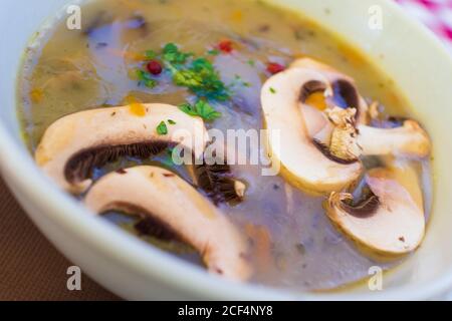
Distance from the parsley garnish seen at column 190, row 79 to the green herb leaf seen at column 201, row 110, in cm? 1.3 cm
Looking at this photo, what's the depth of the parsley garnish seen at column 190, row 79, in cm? 22.4 cm
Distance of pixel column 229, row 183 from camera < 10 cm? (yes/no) no
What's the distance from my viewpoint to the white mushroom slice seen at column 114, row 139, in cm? 19.6 cm
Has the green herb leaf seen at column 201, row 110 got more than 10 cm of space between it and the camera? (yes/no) yes
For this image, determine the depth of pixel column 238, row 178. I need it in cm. 20.4 cm
